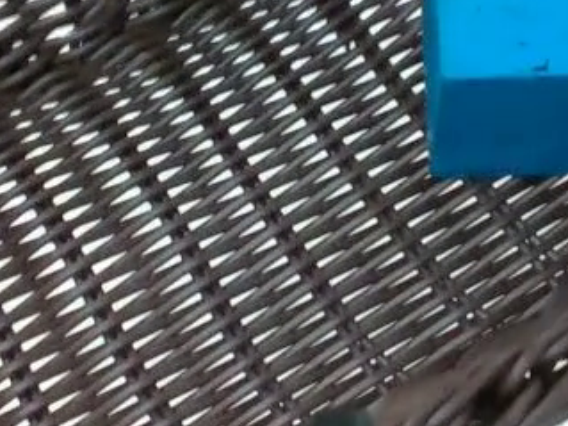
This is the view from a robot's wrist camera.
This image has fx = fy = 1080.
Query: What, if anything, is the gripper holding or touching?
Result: Nothing that can be seen.
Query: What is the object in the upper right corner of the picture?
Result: It is a blue block.
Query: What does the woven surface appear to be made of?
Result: It appears to be made of dark brown wicker or a similar woven material.
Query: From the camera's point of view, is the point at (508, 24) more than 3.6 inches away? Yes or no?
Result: yes
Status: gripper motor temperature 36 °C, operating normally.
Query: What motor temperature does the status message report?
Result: 36 °C
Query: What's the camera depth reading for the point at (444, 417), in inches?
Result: 7.4
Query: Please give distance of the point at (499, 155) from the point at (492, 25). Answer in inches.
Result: 1.6
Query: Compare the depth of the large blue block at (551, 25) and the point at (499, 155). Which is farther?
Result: point at (499, 155)
